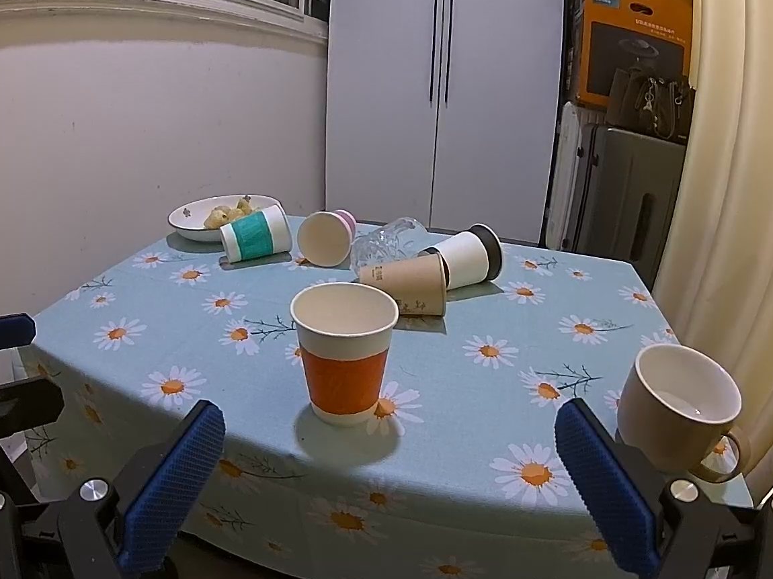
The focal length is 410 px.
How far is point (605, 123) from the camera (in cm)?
114.3
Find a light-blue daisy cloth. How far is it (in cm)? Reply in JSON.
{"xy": [527, 357], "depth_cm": 39.2}
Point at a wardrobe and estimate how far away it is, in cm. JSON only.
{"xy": [433, 33], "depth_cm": 146.3}
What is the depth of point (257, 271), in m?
0.544
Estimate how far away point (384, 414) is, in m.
0.319
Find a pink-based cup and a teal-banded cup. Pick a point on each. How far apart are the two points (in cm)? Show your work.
Pink-based cup: at (325, 238), depth: about 54.9 cm
Teal-banded cup: at (255, 234), depth: about 54.6 cm
Gap across the image: about 9.9 cm
Depth gap = 54.9 - 54.6 = 0.3 cm
Total distance = sqrt(gap across the image^2 + depth gap^2) = sqrt(9.9^2 + 0.3^2) = 9.9 cm
